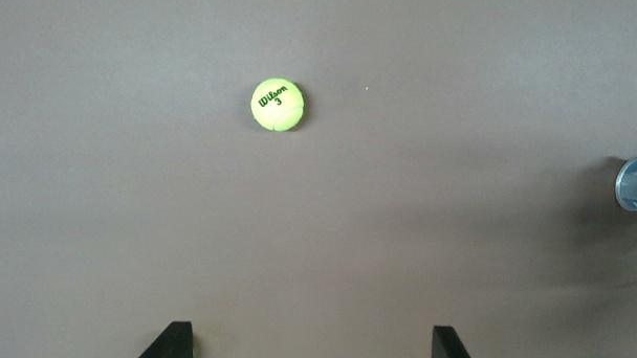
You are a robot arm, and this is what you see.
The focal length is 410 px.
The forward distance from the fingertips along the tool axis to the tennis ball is 36.6 cm.
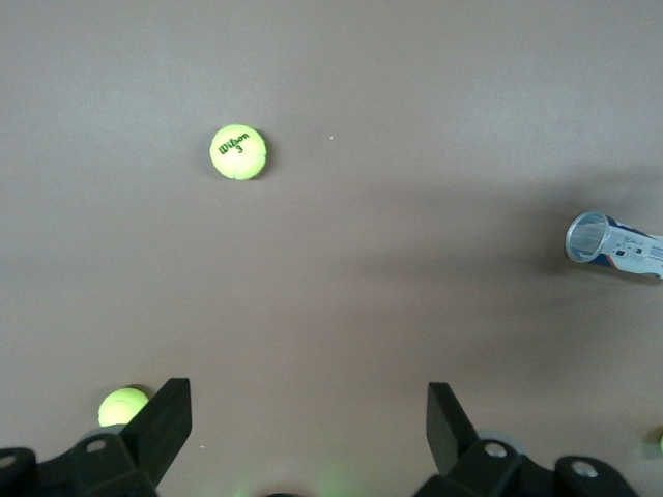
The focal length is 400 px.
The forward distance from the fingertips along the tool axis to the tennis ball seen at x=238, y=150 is 33.8 cm.
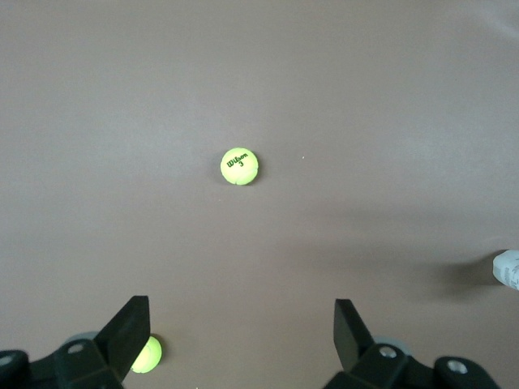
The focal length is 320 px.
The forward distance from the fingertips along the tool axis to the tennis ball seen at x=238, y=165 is 40.4 cm.
